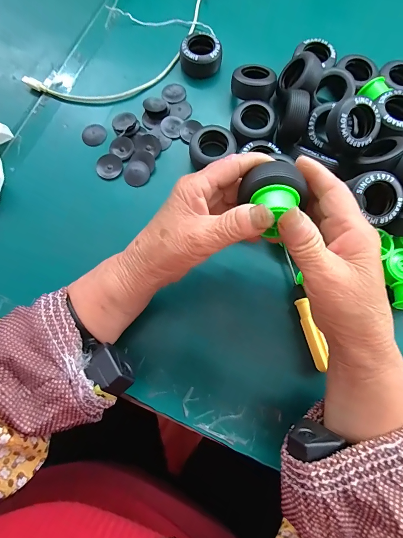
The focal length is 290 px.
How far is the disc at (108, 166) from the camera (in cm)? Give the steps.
Opposite edges: (96, 166), (123, 166)
Physical span ≈ 3.0 cm
Span in pixels = 123 - 96 = 27 px
Distance = focal length * physical span / span in pixels = 290 * 3.0 / 27 = 32.2 cm
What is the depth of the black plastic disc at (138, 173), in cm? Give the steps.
Opposite edges: (123, 173), (150, 173)
Physical span ≈ 3.0 cm
Span in pixels = 150 - 123 = 27 px
Distance = focal length * physical span / span in pixels = 290 * 3.0 / 27 = 32.2 cm
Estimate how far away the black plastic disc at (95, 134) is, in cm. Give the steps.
Opposite edges: (81, 135), (107, 135)
Physical span ≈ 2.9 cm
Span in pixels = 107 - 81 = 26 px
Distance = focal length * physical span / span in pixels = 290 * 2.9 / 26 = 32.3 cm
